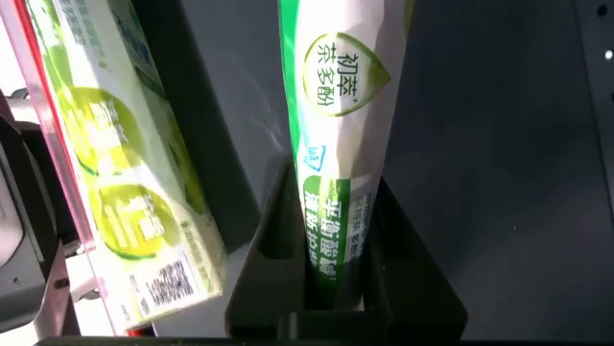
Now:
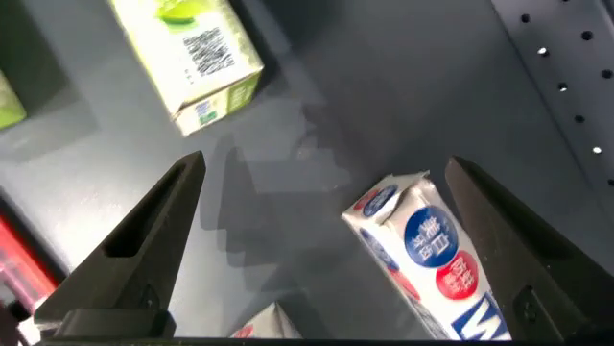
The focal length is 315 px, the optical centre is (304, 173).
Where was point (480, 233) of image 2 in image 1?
on the gripper
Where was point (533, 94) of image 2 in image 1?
out of view
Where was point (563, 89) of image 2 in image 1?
out of view
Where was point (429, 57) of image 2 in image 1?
[543, 289]
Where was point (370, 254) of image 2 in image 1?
out of view
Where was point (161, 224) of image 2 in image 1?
on the gripper
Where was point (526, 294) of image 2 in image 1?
on the gripper
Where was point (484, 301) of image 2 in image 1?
out of view
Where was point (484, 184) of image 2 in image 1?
on the gripper
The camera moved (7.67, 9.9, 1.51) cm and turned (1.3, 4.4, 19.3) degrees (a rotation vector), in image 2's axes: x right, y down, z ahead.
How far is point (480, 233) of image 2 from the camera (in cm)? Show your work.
Same point in image 1: it moves with the camera, so can't triangulate
Depth by eye: about 9.9 cm
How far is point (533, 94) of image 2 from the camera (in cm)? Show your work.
Same point in image 1: out of view, so can't triangulate
Depth by eye: about 21.1 cm
